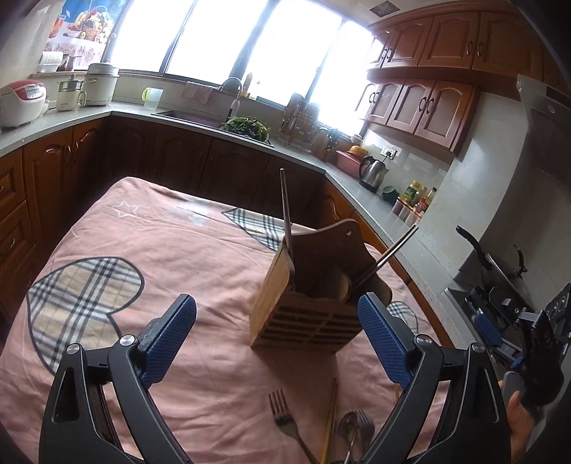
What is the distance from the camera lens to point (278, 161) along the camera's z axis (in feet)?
4.154

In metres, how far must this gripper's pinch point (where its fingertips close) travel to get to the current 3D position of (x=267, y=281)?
0.146

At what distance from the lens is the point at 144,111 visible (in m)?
1.074

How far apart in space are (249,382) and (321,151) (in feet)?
5.537

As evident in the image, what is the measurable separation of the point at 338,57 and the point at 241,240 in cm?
207.1

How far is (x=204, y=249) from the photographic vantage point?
15.12 inches

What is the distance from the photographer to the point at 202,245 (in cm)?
38.9

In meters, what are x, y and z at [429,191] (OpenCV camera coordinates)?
(0.952, -0.262, 1.103)

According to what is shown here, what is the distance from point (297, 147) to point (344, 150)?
0.470 metres

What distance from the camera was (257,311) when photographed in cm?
27.8

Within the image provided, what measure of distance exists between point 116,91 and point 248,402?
2.188 m

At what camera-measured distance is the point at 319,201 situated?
1308mm

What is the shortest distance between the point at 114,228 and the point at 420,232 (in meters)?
1.152

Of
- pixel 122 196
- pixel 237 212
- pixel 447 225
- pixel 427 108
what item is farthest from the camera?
pixel 427 108

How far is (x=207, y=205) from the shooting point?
0.516 metres

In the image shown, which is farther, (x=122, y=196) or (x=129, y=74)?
(x=129, y=74)

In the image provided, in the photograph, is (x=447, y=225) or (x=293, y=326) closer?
(x=293, y=326)

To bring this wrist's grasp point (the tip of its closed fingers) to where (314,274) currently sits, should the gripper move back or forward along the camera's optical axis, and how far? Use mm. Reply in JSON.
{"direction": "forward", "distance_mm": 144}

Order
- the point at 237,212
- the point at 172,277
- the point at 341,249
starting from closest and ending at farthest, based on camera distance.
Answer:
the point at 341,249 → the point at 172,277 → the point at 237,212

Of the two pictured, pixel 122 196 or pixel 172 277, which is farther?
pixel 122 196

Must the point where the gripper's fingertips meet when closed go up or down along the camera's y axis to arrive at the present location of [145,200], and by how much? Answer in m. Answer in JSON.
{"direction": "up", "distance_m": 0.110}

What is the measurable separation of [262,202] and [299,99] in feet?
2.840

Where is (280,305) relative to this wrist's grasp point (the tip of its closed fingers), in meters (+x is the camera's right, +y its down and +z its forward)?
(0.006, 0.039, 0.090)

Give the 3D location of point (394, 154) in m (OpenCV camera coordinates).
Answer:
(0.946, -0.633, 1.475)

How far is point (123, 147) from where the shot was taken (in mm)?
1051

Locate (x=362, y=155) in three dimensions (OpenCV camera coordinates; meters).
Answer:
(0.711, -0.638, 1.617)

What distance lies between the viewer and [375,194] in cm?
140.5
